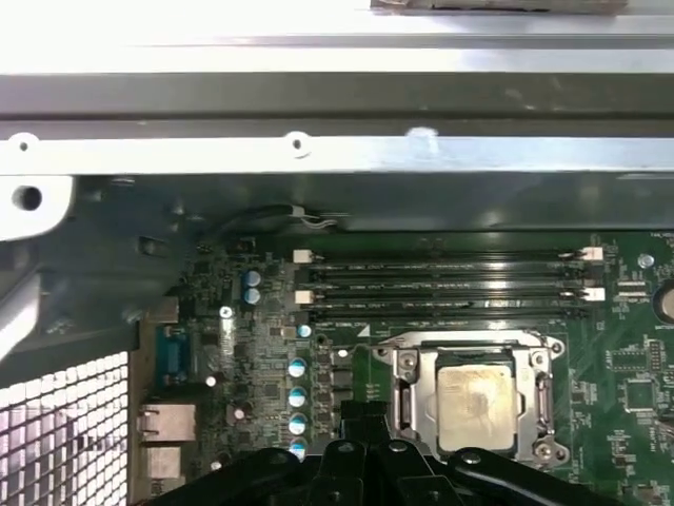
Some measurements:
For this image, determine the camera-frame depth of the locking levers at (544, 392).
around 21.5 centimeters
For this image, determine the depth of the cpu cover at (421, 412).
around 21.3 centimeters
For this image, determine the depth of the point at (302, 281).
around 20.5 centimeters
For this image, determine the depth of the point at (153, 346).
around 20.4 centimeters
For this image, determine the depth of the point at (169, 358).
around 21.0 centimeters
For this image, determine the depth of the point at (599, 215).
around 18.8 centimeters
